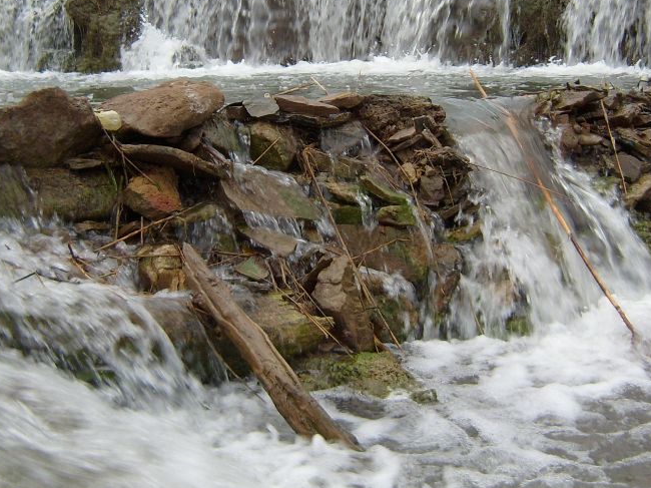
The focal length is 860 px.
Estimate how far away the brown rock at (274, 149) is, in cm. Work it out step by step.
Edge pixels: (249, 146), (300, 146)
Actual size ≈ 26.6 cm
Size in pixels = 300 - 249 = 51 px
Depth = focal length · actual size / size in pixels = 860 · 26.6 / 51 = 448.5 cm
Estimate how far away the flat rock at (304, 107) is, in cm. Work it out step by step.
Edge pixels: (275, 102), (341, 111)
Actual size ≈ 35.6 cm
Size in pixels = √((341 - 275)² + (111 - 102)²) = 67 px
Depth = focal length · actual size / size in pixels = 860 · 35.6 / 67 = 457.0 cm
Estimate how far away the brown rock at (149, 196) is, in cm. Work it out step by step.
Edge pixels: (122, 197), (181, 197)
Actual size ≈ 27.1 cm
Size in pixels = 181 - 122 = 59 px
Depth = focal length · actual size / size in pixels = 860 · 27.1 / 59 = 395.0 cm
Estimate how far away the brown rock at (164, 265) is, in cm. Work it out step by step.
Edge pixels: (137, 266), (183, 266)
Actual size ≈ 19.8 cm
Size in pixels = 183 - 137 = 46 px
Depth = focal length · actual size / size in pixels = 860 · 19.8 / 46 = 370.2 cm
